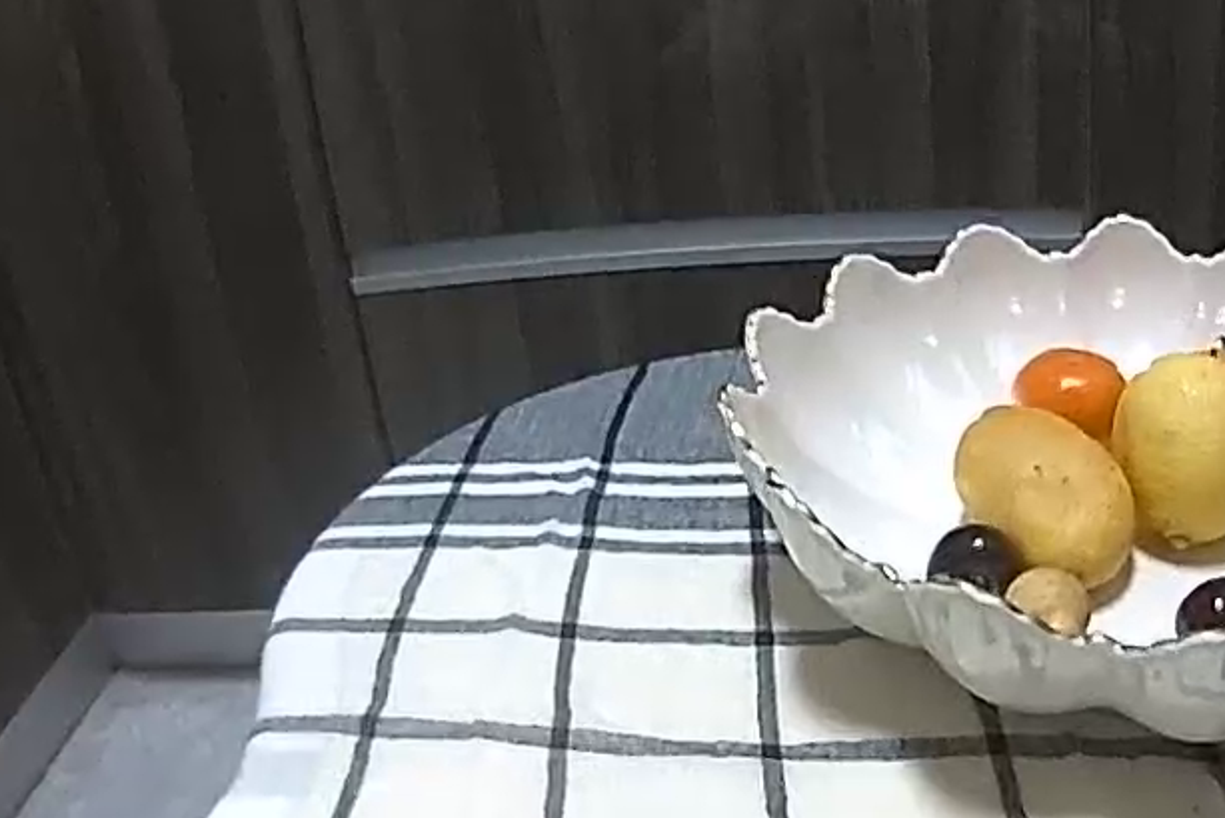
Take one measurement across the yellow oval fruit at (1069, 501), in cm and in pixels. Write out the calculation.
True size ≈ 6.1 cm
Opposite edges: (953, 467), (1135, 521)
Apparent size = √((1135 - 953)² + (521 - 467)²) = 190 px
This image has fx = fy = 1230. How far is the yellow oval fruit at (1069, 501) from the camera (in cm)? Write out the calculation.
Distance = focal length · true size / apparent size = 1230 · 6.1 / 190 = 39.5 cm
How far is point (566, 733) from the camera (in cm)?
34.9
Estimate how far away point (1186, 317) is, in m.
0.467
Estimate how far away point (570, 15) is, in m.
0.821
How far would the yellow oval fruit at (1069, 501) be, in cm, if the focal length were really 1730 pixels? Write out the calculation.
Distance = focal length · true size / apparent size = 1730 · 6.1 / 190 = 55.5 cm
